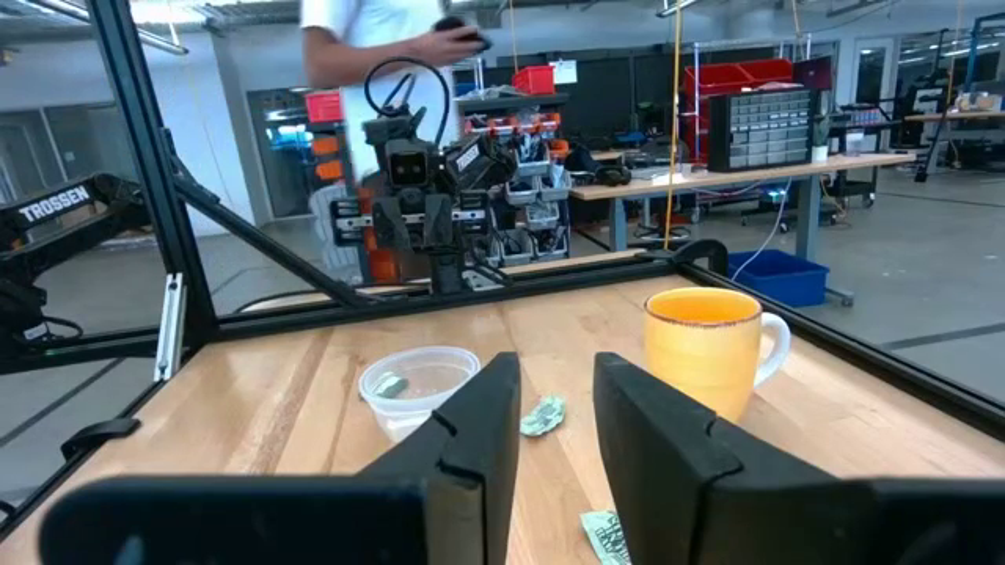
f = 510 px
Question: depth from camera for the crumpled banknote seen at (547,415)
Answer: 17.9 inches.

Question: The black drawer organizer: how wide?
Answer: 15.9 inches.

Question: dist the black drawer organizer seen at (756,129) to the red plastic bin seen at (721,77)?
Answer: 25.2 inches.

